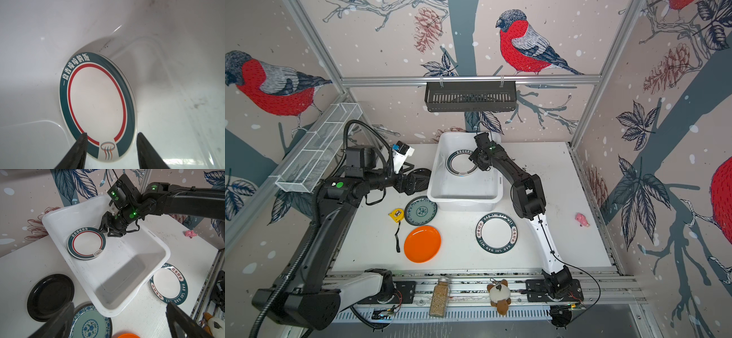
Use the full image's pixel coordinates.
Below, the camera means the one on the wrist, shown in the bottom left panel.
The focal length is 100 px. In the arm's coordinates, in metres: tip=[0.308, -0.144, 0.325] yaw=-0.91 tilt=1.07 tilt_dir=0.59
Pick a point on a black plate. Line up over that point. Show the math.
Black plate: pixel (50, 297)
Going straight down, the gripper lands at: (111, 315)
Error right in the picture ≈ -0.220 m
Error up in the picture ≈ 0.059 m
Picture right, in the arm's axes = (cos(yaw), sin(yaw)) = (cos(-0.91), sin(-0.91)) = (0.614, -0.790)
Picture up, in the arm's axes = (-sin(yaw), cos(yaw)) = (0.790, 0.614)
Move = error right * picture right + error up * picture up = -0.220 * (0.614, -0.790) + 0.059 * (0.790, 0.614) = (-0.088, 0.210) m
Goal = tip + move = (0.308, -0.144) + (-0.088, 0.210) = (0.220, 0.066) m
Length of the move = sqrt((-0.088)^2 + 0.210^2) = 0.228 m
Lined up already (within 0.02 m)? 0.228 >= 0.02, so no
